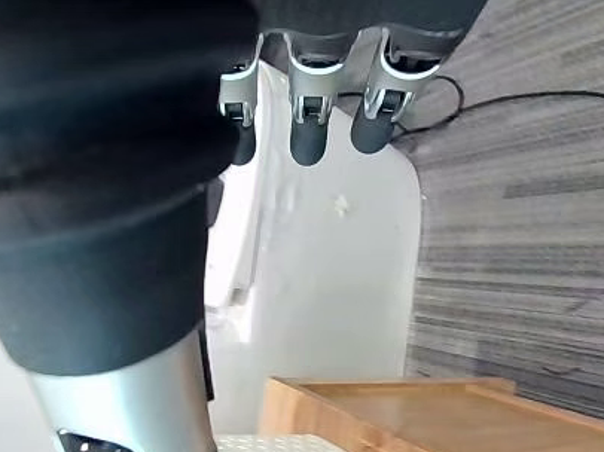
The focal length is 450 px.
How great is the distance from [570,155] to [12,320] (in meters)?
0.828

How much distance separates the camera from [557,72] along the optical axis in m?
0.788

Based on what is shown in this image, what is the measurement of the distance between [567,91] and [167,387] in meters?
0.852

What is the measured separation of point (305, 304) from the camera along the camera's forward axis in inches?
27.86

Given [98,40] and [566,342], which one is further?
[566,342]

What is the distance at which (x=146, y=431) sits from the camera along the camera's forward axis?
74 millimetres

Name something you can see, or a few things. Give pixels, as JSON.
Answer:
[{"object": "stand", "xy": [519, 449]}]

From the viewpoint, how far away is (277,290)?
2.209ft

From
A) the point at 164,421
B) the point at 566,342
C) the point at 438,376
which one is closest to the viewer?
the point at 164,421

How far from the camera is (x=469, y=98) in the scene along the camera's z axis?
92.1cm

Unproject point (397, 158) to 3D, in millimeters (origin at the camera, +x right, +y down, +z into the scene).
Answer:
(177, -126, 890)

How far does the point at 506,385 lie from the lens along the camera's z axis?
74.2 centimetres

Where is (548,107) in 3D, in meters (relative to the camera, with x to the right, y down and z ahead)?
(0.387, -0.186, 0.792)

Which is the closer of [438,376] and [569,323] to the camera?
[569,323]

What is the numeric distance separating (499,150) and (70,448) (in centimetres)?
88.0

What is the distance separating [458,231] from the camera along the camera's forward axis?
2.915 feet

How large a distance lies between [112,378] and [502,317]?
32.24 inches

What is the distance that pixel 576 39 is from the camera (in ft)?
2.538
